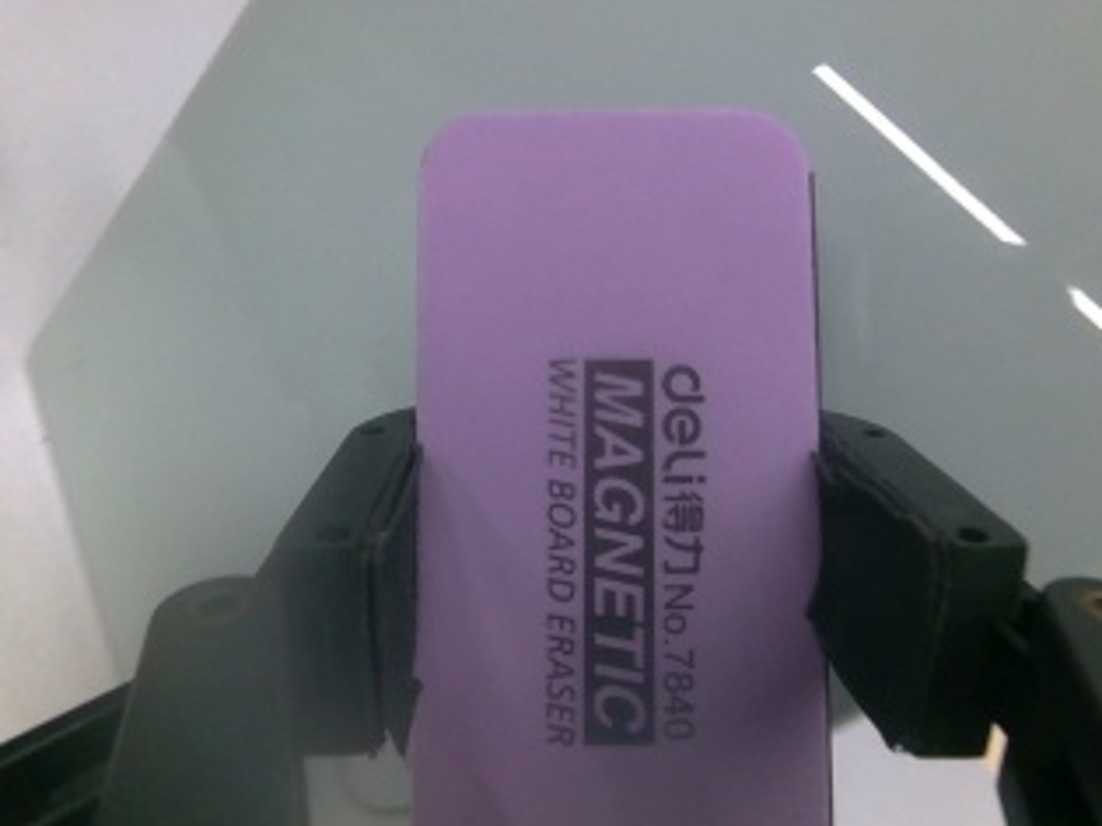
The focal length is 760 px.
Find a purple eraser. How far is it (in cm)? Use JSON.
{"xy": [624, 719], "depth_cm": 7.8}
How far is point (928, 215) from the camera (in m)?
0.107
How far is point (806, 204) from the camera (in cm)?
8.2
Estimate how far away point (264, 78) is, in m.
0.193
